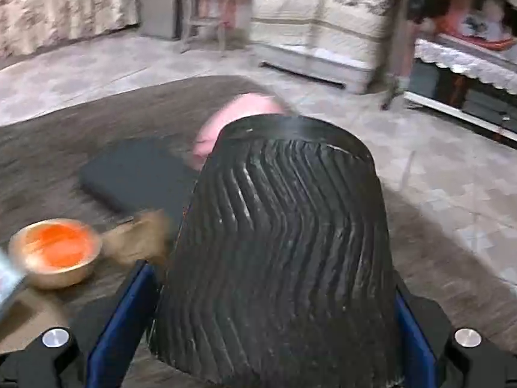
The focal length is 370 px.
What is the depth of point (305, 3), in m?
1.864
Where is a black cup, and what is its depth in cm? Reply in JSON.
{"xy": [277, 257], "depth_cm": 9.0}
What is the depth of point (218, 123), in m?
0.314
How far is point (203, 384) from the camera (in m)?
0.185
